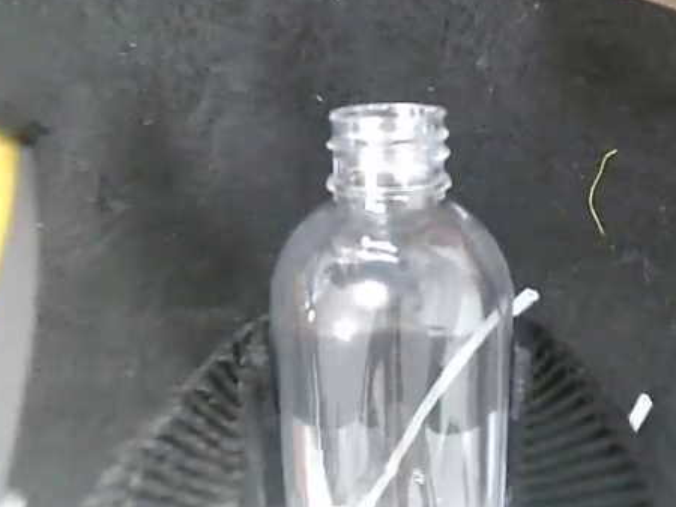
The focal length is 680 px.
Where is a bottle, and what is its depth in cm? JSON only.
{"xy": [388, 279], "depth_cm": 11.8}
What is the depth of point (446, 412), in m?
0.119
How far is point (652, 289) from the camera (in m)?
0.182
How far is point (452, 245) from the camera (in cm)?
12.2
